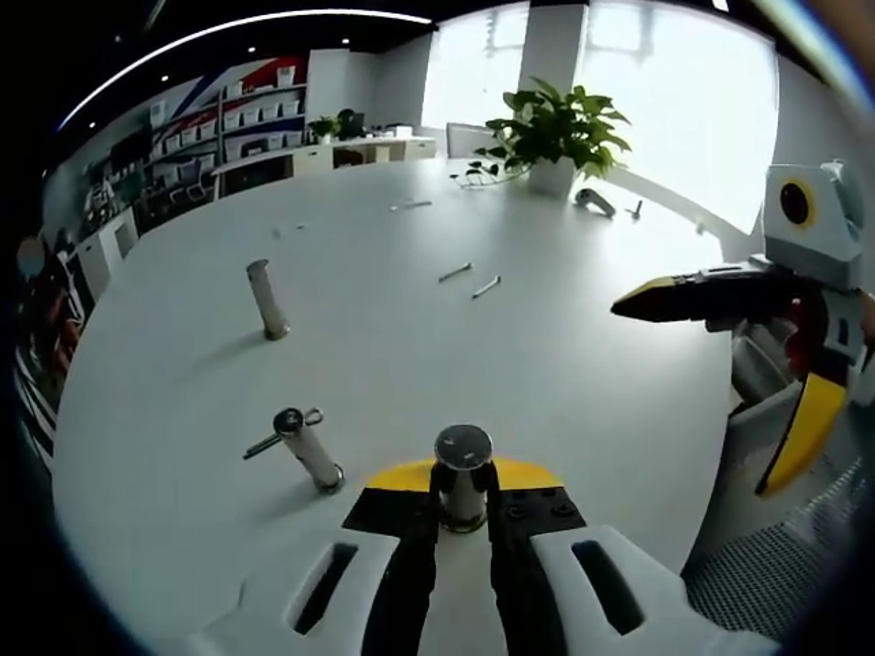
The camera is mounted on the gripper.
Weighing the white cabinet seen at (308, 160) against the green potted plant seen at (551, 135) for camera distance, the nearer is the green potted plant.
